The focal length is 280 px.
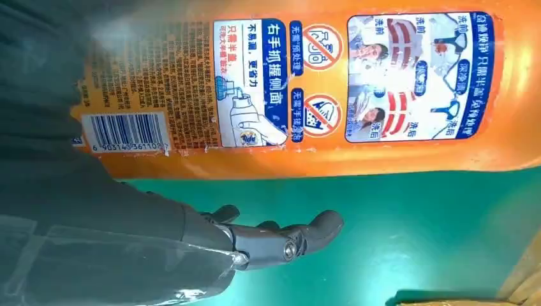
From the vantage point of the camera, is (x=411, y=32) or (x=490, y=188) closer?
(x=411, y=32)

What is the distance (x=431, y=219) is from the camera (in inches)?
8.56

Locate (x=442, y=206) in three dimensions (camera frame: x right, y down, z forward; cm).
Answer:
(13.1, 3.9, 20.8)

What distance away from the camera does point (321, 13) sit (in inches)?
3.74

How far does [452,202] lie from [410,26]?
163mm

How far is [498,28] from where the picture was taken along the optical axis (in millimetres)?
94

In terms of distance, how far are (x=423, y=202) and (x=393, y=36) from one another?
0.509 feet

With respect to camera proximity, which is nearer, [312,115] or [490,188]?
[312,115]

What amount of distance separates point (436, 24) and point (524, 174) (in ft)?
0.520

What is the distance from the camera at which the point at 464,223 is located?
21.7 centimetres

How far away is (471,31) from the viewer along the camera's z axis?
0.094m

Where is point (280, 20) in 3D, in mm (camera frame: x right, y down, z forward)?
(3, -46, 94)

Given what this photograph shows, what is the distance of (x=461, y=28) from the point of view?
0.094m

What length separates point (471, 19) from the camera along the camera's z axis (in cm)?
9.4

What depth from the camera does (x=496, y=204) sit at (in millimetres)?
203

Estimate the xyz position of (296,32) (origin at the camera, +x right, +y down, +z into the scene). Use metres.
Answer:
(0.009, -0.042, 0.094)

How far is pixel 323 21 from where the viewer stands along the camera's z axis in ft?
0.311

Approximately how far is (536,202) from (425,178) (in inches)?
3.32

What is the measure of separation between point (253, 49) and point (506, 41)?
0.088m

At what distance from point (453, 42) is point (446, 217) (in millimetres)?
167
